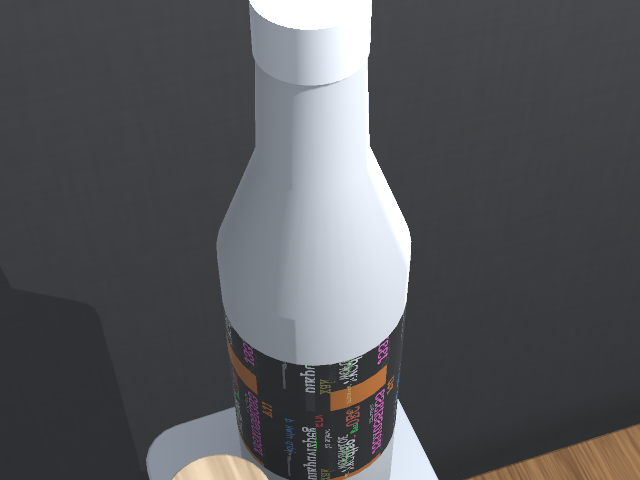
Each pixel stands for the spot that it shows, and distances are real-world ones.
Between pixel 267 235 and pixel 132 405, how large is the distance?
259mm

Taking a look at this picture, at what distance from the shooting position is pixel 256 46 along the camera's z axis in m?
0.260

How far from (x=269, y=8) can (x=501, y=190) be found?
26.9 cm

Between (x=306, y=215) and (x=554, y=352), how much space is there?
1.242ft

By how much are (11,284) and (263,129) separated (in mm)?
200

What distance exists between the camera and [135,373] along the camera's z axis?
1.676 ft

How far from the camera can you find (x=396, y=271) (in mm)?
314

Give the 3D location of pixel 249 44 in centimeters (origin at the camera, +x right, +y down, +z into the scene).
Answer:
(-2.6, -7.1, 38.7)

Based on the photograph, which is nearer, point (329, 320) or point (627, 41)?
point (329, 320)

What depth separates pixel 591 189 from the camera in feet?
1.718

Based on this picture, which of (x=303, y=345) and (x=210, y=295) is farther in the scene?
(x=210, y=295)

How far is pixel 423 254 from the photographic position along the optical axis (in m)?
0.517

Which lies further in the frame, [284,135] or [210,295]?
[210,295]

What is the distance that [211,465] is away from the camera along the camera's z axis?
35.4cm

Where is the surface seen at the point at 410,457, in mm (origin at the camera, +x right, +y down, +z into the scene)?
(37, 89, 433)

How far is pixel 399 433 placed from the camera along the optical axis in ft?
1.443

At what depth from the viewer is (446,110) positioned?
44.8cm
